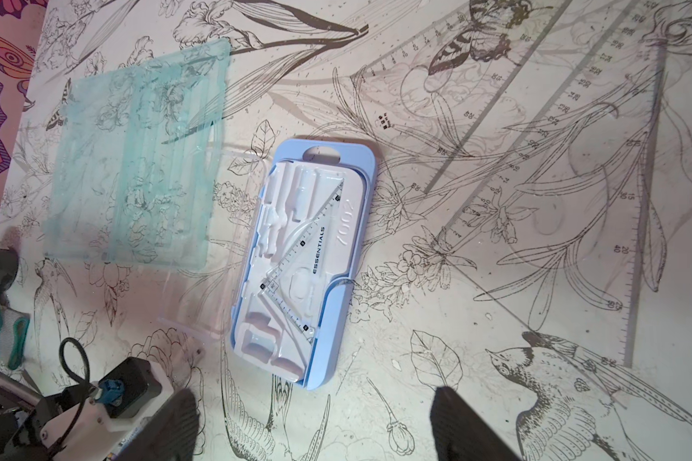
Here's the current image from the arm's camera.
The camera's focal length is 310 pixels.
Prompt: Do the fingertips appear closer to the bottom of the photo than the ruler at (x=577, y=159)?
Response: yes

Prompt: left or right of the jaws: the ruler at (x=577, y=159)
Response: right

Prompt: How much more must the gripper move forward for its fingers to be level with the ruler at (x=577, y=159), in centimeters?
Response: 15.4

